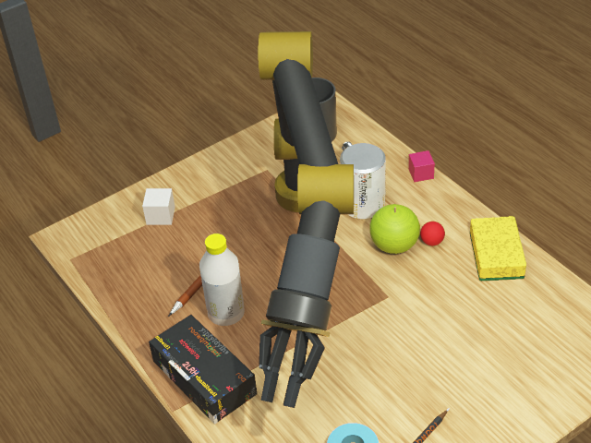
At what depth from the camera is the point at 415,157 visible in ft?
5.909

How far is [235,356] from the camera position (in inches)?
58.87

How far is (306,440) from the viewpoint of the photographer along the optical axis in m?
1.446

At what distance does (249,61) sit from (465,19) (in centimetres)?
79.5

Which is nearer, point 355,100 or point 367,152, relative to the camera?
point 367,152

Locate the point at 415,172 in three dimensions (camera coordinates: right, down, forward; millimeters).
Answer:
(204, -84, 1791)

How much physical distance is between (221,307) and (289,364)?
13.3 cm

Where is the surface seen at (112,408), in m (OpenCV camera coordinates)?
(-0.459, 0.468, 2.627)

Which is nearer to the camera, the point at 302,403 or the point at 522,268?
the point at 302,403

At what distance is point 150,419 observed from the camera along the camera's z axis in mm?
2597

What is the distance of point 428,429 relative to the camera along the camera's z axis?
1437 millimetres

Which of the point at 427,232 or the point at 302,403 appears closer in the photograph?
the point at 302,403

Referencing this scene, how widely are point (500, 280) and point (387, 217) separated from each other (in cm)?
20.1

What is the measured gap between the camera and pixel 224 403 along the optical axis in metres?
1.460

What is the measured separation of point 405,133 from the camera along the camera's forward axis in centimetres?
332.8

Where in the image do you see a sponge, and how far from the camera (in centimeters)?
(497, 248), 164.1 centimeters

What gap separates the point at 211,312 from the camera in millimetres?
1589

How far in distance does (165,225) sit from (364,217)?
333 millimetres

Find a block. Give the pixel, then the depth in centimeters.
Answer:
(159, 206), 173.5 centimeters
